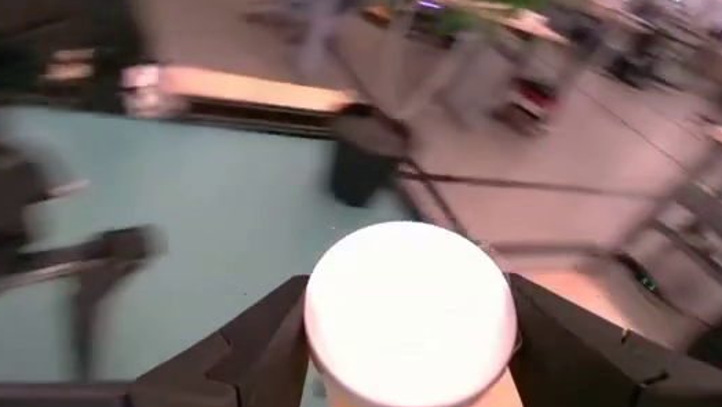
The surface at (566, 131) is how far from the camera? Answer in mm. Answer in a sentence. Relative to the camera, the surface at (566, 131) sits at a depth of 3710 millimeters.
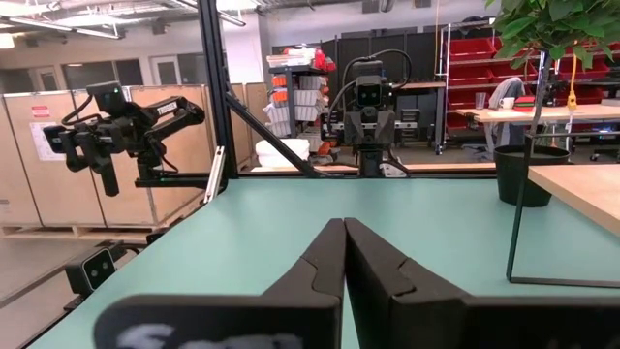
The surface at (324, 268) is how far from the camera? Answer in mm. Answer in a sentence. Relative to the camera, the surface at (324, 268) sits at a depth of 69 millimeters.
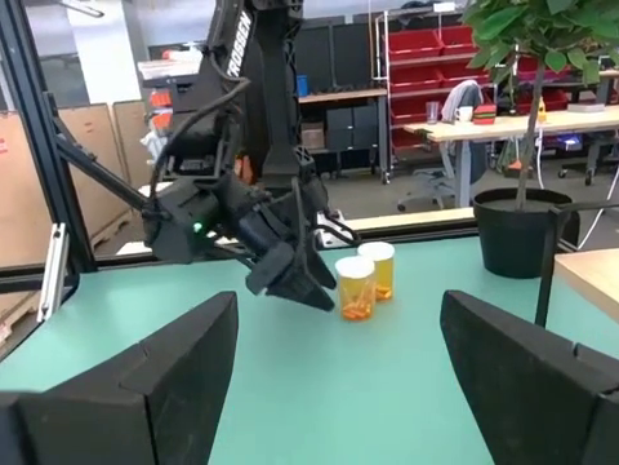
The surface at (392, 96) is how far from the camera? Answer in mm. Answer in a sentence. Relative to the camera, the surface at (392, 96) sits at a depth of 3924 millimeters.
